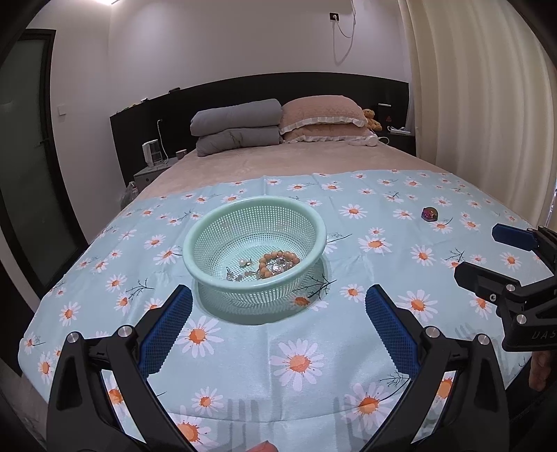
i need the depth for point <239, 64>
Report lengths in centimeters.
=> around 144.3 cm
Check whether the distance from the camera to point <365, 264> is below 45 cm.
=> yes
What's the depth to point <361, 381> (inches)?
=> around 6.8 in
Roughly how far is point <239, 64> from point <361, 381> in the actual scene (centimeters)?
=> around 206.1 cm
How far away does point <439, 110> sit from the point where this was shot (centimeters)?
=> around 110.0 cm
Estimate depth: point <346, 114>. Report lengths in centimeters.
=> around 131.6 cm
